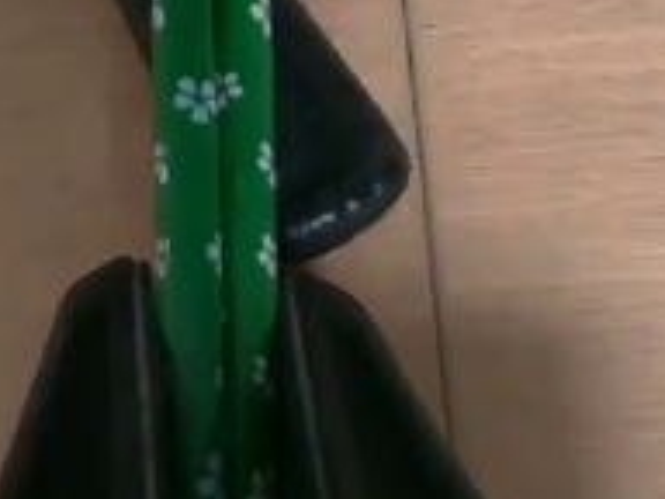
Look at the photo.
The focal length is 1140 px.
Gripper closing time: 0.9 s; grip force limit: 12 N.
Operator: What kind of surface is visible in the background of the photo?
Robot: A light brown wooden surface
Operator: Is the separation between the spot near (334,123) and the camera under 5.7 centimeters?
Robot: No.
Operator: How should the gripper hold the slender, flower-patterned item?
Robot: Gently but securely, to avoid slipping
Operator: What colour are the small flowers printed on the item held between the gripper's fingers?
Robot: White
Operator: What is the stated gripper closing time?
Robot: 0.9 s
